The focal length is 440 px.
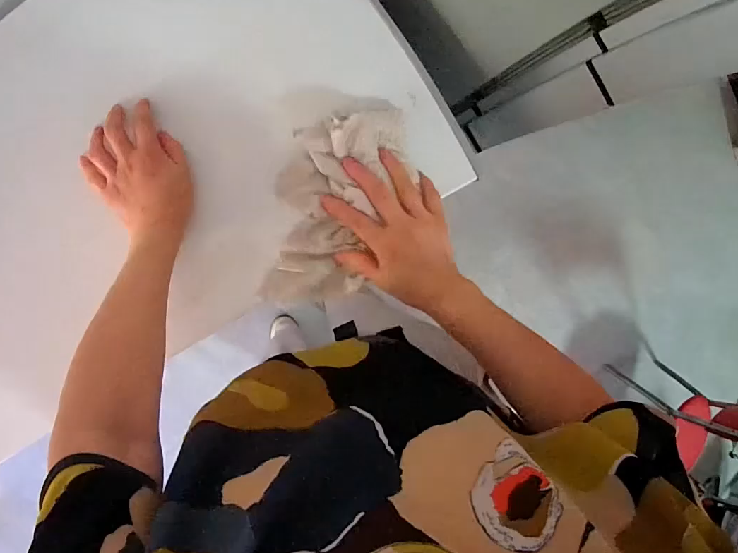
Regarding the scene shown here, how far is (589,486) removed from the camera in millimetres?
241

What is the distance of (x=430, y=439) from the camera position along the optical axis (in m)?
0.255

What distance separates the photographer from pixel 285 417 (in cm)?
31.6

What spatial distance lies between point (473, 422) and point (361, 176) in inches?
10.48

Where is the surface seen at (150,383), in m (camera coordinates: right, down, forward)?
(-0.167, 0.081, 0.296)

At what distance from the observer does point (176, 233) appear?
38.9 centimetres

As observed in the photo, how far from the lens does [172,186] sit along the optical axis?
38.9cm

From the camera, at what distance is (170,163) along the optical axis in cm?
39.3

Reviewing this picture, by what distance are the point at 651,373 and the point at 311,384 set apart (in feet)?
6.216

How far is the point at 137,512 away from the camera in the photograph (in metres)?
0.197

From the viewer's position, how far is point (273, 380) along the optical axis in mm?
359

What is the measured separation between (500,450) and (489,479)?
2.9 centimetres

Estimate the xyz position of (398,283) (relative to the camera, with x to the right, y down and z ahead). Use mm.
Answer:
(29, 7, 433)

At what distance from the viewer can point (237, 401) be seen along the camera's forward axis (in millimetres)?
327

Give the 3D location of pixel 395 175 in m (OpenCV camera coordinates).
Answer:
(0.029, -0.104, 0.440)
